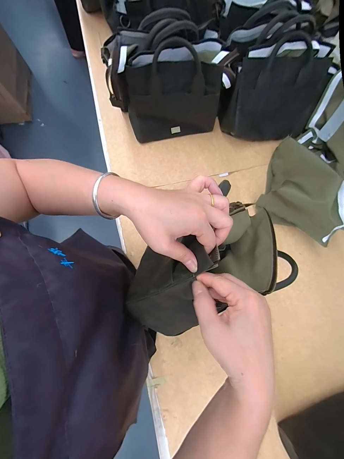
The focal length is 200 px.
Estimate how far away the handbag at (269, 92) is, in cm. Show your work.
Endpoints: (302, 31), (238, 138)
Actual span ≈ 35.0 cm
Span in the image = √((302 - 238)² + (138 - 31)²) = 125 px
Depth = focal length · actual span / span in the image = 200 · 35.0 / 125 = 56.0 cm
